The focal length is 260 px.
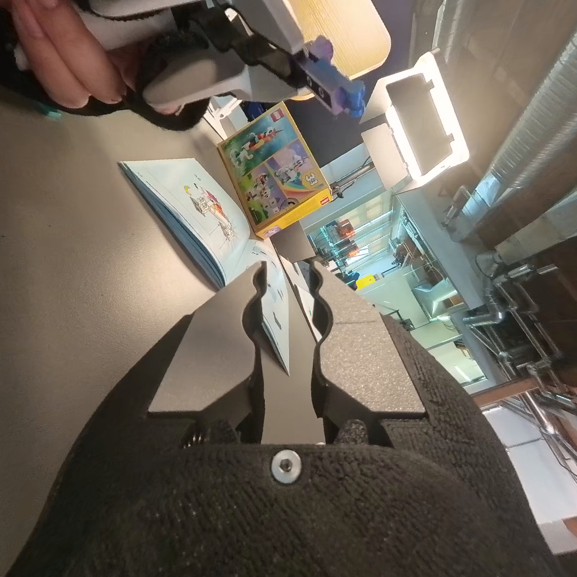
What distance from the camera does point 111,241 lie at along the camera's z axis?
0.15 metres

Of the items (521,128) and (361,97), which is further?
(521,128)

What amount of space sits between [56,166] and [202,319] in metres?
0.13

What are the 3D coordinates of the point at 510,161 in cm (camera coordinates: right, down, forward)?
(219.2, -125.1, 254.2)

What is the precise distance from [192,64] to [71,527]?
6.46 inches

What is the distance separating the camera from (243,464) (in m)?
0.05

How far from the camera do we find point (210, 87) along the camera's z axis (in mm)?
117

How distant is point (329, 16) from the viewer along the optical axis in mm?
485

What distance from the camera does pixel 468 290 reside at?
4.52 meters

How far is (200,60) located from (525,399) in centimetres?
608.4

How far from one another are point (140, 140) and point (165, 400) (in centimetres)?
25.4

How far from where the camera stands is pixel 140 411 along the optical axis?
6.4 cm

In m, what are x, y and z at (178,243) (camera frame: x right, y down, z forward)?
(-0.090, -0.037, 0.211)

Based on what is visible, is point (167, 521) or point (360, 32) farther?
point (360, 32)

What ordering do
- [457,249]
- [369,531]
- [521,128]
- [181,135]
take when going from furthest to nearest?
[457,249] > [521,128] > [181,135] > [369,531]

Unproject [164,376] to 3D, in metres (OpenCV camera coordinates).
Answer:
(-0.035, 0.025, 0.073)

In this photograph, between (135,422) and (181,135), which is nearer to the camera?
(135,422)

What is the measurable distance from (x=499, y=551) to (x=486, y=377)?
20.940 ft

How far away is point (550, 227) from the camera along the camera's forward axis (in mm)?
2591

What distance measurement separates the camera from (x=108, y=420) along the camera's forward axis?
6.2 centimetres

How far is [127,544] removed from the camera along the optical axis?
4.1cm

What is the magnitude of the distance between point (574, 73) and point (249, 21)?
9.098 feet

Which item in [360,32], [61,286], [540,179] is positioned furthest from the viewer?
[540,179]
